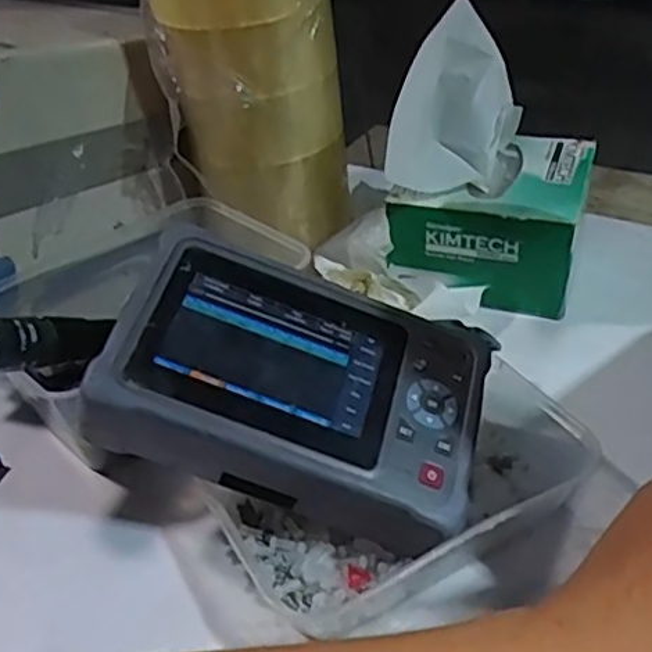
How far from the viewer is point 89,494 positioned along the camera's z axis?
0.416 meters

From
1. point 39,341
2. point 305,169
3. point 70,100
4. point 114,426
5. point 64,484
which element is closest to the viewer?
point 114,426

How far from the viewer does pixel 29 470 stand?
433 millimetres

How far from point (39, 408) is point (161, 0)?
9.93 inches

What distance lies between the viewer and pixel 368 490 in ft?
1.089

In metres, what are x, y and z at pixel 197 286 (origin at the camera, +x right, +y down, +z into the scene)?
(-0.059, -0.018, 0.367)

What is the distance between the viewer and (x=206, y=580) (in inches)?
14.76

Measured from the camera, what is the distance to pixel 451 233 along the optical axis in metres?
0.496

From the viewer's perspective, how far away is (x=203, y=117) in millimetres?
504

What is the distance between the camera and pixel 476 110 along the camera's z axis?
0.483 m

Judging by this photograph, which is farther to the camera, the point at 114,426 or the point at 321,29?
the point at 321,29

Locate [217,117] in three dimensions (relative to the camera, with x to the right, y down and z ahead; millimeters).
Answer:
(-70, -134, 507)

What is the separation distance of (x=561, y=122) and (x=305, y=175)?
85.48 inches

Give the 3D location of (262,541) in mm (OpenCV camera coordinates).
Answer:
(-29, 100, 374)

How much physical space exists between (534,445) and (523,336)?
0.097 metres

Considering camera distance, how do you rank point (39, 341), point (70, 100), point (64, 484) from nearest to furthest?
point (39, 341) < point (64, 484) < point (70, 100)

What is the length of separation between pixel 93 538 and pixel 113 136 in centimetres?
25.3

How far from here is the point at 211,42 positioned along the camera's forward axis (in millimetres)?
472

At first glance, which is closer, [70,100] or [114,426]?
[114,426]

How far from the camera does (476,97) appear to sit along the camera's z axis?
0.480 meters

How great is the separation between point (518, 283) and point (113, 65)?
0.287 meters

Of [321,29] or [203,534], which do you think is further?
[321,29]

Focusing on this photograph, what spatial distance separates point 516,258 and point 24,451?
310 millimetres
